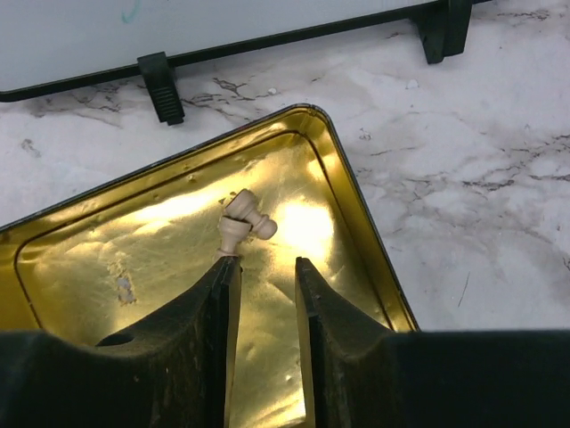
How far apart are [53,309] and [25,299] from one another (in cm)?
1.5

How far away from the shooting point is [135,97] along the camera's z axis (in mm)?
208

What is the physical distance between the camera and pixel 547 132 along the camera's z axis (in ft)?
0.74

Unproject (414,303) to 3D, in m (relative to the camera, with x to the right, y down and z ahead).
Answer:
(0.072, 0.050, 0.216)

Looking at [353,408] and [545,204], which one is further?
[545,204]

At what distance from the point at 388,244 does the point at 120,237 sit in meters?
0.14

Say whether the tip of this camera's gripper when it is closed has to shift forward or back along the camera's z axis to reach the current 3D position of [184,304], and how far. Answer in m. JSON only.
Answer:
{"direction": "back", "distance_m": 0.054}

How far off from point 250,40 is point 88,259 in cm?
13.8

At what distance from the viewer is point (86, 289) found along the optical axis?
19.9 cm

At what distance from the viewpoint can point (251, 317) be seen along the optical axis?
206 millimetres

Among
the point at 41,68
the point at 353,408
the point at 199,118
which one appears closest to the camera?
the point at 353,408

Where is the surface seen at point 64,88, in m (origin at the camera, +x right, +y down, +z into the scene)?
(-0.106, -0.060, 0.184)

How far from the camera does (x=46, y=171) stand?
203 mm

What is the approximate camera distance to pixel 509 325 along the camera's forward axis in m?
0.22

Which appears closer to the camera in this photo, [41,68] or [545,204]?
[41,68]

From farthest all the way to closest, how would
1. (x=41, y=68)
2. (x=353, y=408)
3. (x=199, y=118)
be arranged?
(x=199, y=118) > (x=41, y=68) > (x=353, y=408)

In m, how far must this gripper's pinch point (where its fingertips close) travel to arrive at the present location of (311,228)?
0.07

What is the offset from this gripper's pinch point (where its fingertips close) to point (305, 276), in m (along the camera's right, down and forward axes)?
(0.014, -0.001, -0.032)

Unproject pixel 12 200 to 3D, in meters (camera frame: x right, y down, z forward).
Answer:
(-0.145, -0.007, 0.202)

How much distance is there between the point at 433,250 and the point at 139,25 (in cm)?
18.7

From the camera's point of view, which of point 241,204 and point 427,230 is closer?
point 241,204

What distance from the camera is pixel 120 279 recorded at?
0.20 meters

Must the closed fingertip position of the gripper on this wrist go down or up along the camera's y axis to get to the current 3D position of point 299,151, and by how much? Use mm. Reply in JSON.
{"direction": "up", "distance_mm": 54}

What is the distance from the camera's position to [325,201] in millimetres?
210

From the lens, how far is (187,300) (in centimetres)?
9.8

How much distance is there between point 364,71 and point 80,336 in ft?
0.69

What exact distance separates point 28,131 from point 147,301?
11.1 centimetres
